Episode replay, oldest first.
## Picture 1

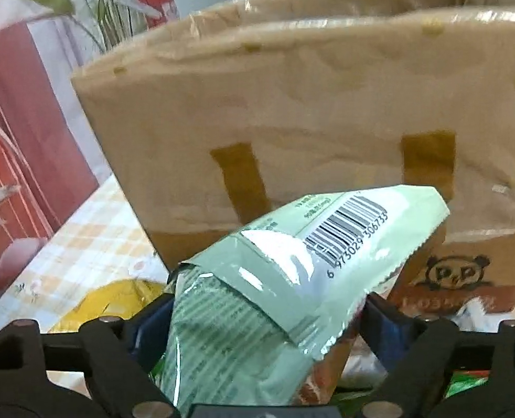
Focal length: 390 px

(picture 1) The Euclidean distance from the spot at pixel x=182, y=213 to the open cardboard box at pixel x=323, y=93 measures 14.2 cm.
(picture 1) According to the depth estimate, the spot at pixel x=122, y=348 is 7.8 cm from the camera.
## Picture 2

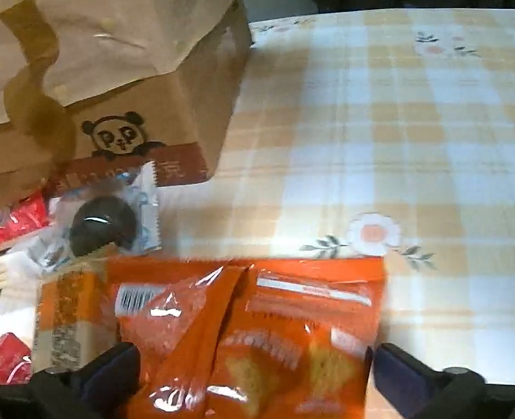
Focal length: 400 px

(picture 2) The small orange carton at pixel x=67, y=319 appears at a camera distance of 18.3 cm.
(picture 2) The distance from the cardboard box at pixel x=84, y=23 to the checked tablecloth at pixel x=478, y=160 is 24.2 cm.
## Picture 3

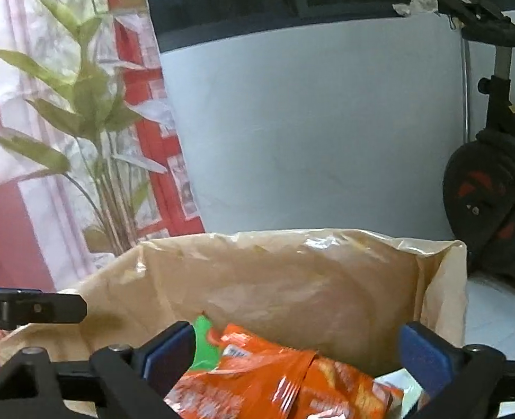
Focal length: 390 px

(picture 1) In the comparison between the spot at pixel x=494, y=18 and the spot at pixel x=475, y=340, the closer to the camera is the spot at pixel x=475, y=340.
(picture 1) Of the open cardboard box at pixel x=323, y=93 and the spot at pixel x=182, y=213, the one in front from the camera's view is the open cardboard box at pixel x=323, y=93.
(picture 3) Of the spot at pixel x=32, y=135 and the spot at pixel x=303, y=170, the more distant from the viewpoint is the spot at pixel x=303, y=170.
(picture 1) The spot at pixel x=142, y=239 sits 46.1 cm from the camera.
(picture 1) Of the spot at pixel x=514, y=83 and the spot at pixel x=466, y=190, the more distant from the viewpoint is the spot at pixel x=466, y=190.
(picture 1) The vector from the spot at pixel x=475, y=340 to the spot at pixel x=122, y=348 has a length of 8.1 cm.
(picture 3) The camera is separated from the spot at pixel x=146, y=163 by 78.6 cm.
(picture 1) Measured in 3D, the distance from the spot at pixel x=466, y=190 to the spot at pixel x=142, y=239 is 37.3 cm.
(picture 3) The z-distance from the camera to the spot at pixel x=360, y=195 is 135.2 cm.
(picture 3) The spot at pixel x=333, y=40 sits 120.8 cm from the camera.
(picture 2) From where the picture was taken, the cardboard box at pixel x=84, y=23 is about 18.6 cm away.
